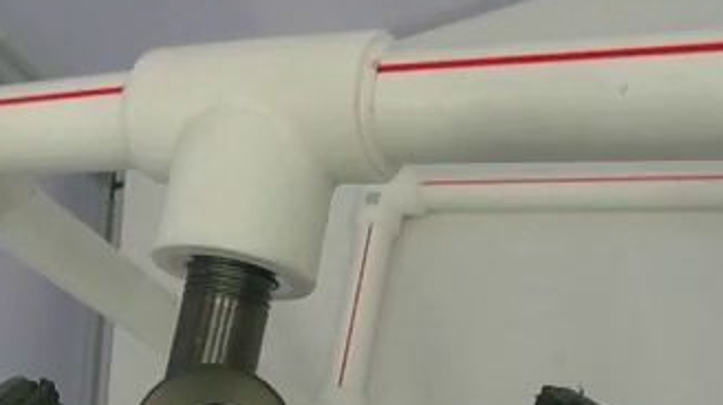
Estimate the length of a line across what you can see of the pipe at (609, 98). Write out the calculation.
True size ≈ 2.2 cm
Endpoints: (607, 44), (613, 161)
Size in the image = √((613 − 607)² + (161 − 44)²) = 117 px
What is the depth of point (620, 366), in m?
0.526
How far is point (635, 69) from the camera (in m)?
0.157
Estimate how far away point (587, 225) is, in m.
0.572
